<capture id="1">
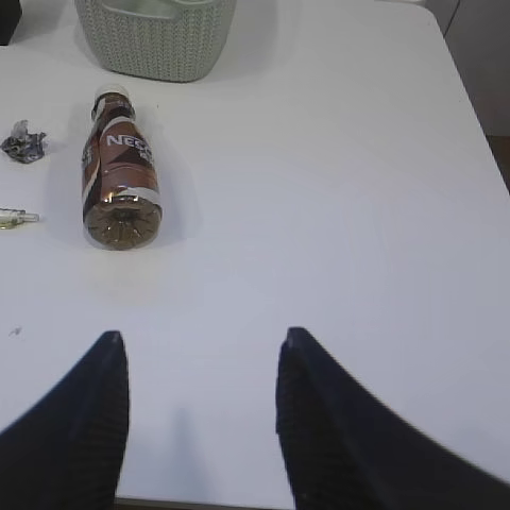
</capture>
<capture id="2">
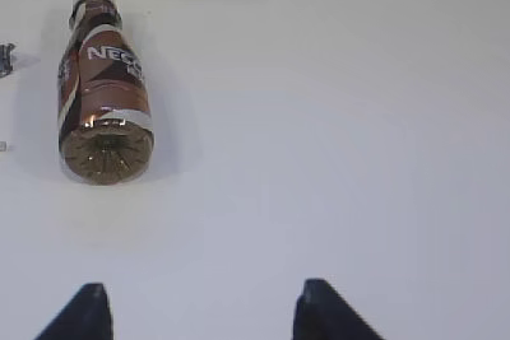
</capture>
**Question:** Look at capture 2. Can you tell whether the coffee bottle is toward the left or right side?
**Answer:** left

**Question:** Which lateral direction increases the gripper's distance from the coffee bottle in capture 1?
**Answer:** right

